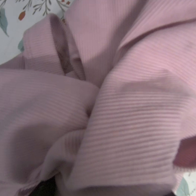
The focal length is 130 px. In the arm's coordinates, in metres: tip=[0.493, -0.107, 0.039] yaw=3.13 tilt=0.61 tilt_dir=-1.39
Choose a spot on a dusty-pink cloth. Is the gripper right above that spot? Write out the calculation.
Dusty-pink cloth: pixel (115, 93)
Spot straight below the gripper: (103, 167)
Offset right in the picture: about 0.013 m
Offset up in the picture: about 0.051 m
Picture right, in the arm's axes = (cos(yaw), sin(yaw)) = (cos(3.13), sin(3.13)) = (-1.000, 0.012)
Picture up, in the arm's axes = (-sin(yaw), cos(yaw)) = (-0.012, -1.000)
Move = offset right * picture right + offset up * picture up = 0.013 * (-1.000, 0.012) + 0.051 * (-0.012, -1.000) = (-0.014, -0.051) m
New position = tip + move = (0.493, -0.107) + (-0.014, -0.051) = (0.479, -0.158) m
Distance to move = sqrt((-0.014)^2 + (-0.051)^2) = 0.053 m
Lined up (within 0.02 m)? 0.053 >= 0.02, so no
